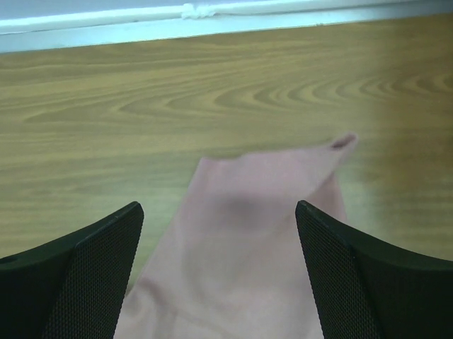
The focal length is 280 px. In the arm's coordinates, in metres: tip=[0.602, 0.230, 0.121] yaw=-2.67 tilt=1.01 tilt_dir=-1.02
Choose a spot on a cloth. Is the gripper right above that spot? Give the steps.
Cloth: at (224, 275)
Spot straight below the gripper: (235, 207)
Gap right in the picture: about -0.011 m
Gap up in the picture: about -0.059 m
Picture right, in the arm's axes = (cos(yaw), sin(yaw)) = (cos(-2.67), sin(-2.67)) = (-0.891, -0.454)
Picture up, in the arm's axes = (-sin(yaw), cos(yaw)) = (0.454, -0.891)
Move = gap right * picture right + gap up * picture up = -0.011 * (-0.891, -0.454) + (-0.059) * (0.454, -0.891) = (-0.017, 0.058) m
Goal = tip + move = (0.602, 0.230) + (-0.017, 0.058) = (0.585, 0.288) m
Distance to move = sqrt((-0.017)^2 + 0.058^2) = 0.060 m
Lined up (within 0.02 m)? 0.060 >= 0.02, so no
